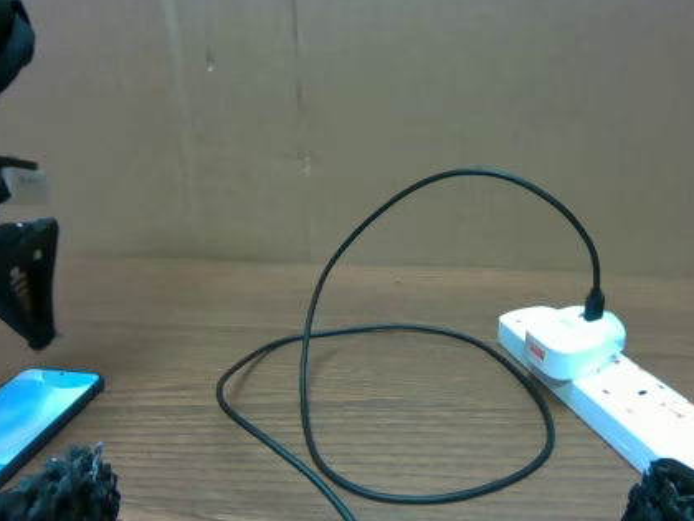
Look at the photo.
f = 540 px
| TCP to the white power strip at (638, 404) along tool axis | 0.22m |
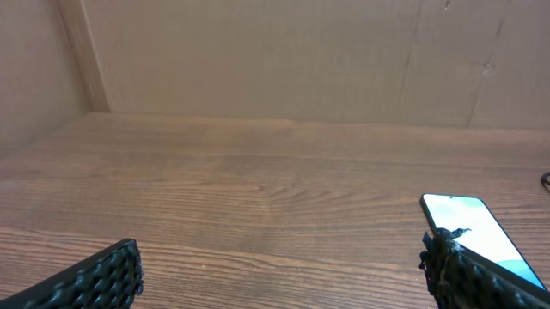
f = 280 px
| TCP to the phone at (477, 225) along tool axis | 0.18m |
